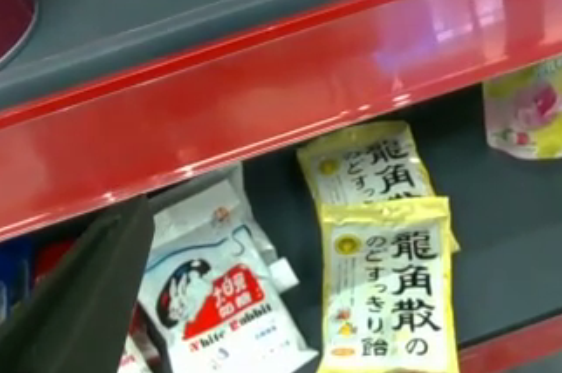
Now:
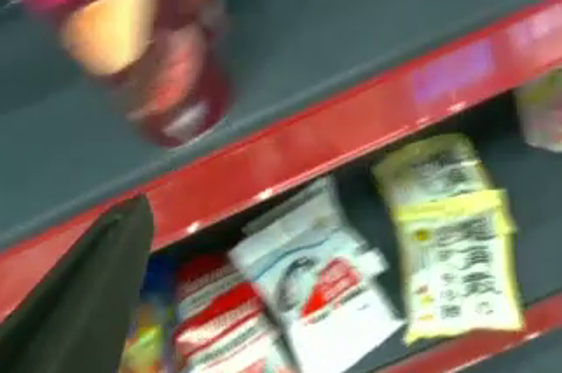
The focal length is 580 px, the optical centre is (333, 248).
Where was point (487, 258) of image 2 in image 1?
[426, 283]
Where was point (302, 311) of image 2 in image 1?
[189, 328]
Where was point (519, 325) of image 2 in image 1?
[454, 370]
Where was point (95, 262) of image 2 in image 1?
on the gripper
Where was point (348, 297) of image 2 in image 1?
[249, 316]
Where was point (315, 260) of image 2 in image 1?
[211, 264]
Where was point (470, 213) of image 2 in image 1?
[410, 223]
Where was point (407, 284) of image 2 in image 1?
[325, 307]
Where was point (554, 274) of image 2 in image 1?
[496, 311]
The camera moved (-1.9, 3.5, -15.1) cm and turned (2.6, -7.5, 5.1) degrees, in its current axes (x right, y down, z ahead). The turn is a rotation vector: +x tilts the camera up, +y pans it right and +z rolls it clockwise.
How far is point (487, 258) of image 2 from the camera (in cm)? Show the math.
In image 1: (426, 283)
Lens distortion: small
With the camera's turn undone = (426, 283) rotated by (-2.6, 7.5, -5.1) degrees = (510, 299)
Disparity in y = 299 − 258 = 41 px
Pixels from centre = 299 − 248 = 51 px
Depth = (focal length × move down − pixels from centre × move ahead) / disparity = (580 × 3.5 − 51 × (-15.1)) / 41 = (2030 − (-770.1)) / 41 = 2800.1 / 41 = 68.3 cm
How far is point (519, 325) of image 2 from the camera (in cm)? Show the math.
In image 1: (454, 370)
Lens distortion: small
With the camera's turn undone = (454, 370) rotated by (-2.6, 7.5, -5.1) degrees = (550, 388)
Disparity in y = 388 − 325 = 63 px
Pixels from centre = 388 − 248 = 140 px
Depth = (focal length × move down − pixels from centre × move ahead) / disparity = (580 × 3.5 − 140 × (-15.1)) / 63 = (2030 − (-2114)) / 63 = 4144 / 63 = 65.8 cm
